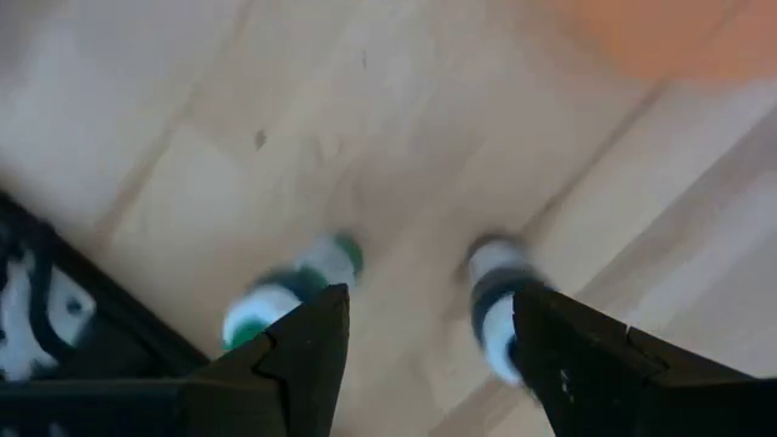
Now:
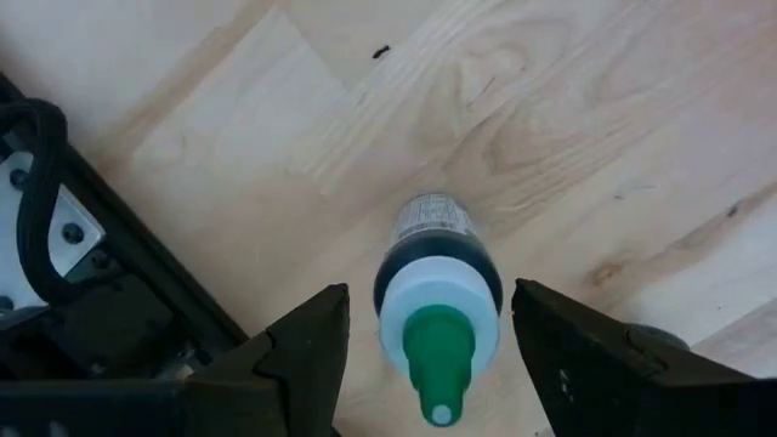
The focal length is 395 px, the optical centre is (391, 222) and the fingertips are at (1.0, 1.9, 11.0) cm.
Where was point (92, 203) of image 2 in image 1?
[86, 281]
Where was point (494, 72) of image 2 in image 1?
[341, 138]
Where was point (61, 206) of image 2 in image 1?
[63, 288]
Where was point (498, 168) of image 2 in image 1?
[364, 197]
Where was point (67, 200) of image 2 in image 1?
[66, 283]
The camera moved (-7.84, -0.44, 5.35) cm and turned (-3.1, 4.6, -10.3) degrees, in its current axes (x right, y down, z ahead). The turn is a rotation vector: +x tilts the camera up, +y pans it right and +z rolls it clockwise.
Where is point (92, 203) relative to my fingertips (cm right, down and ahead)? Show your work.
Same point in image 1: (86, 281)
Lens distortion: small
Corrected for the turn = (86, 281) rotated by (3.1, -4.6, 10.3) degrees = (29, 201)
Parallax in x = 29 - 92 = -63 px
Pixels from centre = 29 - 391 = -362 px
Depth = (focal length · move right - pixels from centre · move ahead) / parallax = (395 · (-7.84) - (-362) · 5.35) / (-63) = (-3096.8 - (-1936.7)) / (-63) = -1160.1 / (-63) = 18.4 cm
Right of the camera ≈ -14.1 cm
Down from the camera ≈ -0.9 cm
From the fingertips = (right, down, depth) - fingertips = (-14.1, -0.9, 18.4) - (1.0, 1.9, 11.0) = (-15.1, -2.8, 7.4) cm
Between the fingers? no
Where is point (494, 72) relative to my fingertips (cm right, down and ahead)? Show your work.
Same point in image 1: (341, 138)
Lens distortion: small
Corrected for the turn = (341, 138) rotated by (3.1, -4.6, 10.3) degrees = (326, 104)
Parallax in x = 326 - 494 = -168 px
Pixels from centre = 326 - 391 = -65 px
Depth = (focal length · move right - pixels from centre · move ahead) / parallax = (395 · (-7.84) - (-65) · 5.35) / (-168) = (-3096.8 - (-347.75)) / (-168) = -2749.05 / (-168) = 16.4 cm
Right of the camera = (x - centre x) · depth / focal length = (494 - 391) · 16.4 / 395 = 4.3 cm
Down from the camera = (y - centre y) · depth / focal length = (72 - 222) · 16.4 / 395 = -6.2 cm
From the fingertips = (right, down, depth) - fingertips = (4.3, -6.2, 16.4) - (1.0, 1.9, 11.0) = (3.3, -8.1, 5.4) cm
Between the fingers? no
